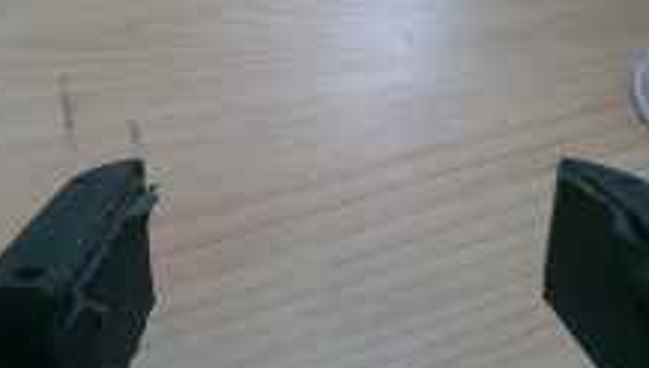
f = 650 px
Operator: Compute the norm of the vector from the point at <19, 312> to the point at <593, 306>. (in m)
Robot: That's roughly 0.074 m.
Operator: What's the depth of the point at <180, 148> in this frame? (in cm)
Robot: Maybe 21.2 cm.
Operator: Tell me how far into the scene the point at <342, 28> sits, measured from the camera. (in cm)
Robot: I'd say 27.3 cm.
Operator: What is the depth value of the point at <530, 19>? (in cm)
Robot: Looks like 29.3 cm.
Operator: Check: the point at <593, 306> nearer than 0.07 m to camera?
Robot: No.
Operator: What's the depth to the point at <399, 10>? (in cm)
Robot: The point at <399, 10> sits about 28.7 cm away.
